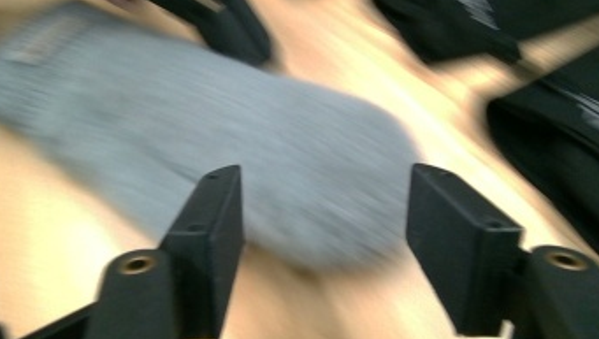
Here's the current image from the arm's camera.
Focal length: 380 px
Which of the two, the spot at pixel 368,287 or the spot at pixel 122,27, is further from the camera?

That would be the spot at pixel 122,27.

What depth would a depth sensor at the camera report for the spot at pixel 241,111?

Roughly 6.9 inches.

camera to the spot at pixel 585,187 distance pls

About 6.0 inches.

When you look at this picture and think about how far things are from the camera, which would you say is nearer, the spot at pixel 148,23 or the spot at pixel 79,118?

the spot at pixel 79,118

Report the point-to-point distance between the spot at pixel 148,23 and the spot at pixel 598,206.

About 10.0 inches.

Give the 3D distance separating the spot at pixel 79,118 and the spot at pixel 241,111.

approx 3.3 inches

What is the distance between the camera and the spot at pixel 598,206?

5.8 inches from the camera.

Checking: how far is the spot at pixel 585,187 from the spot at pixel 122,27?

Straight line: 9.5 inches.

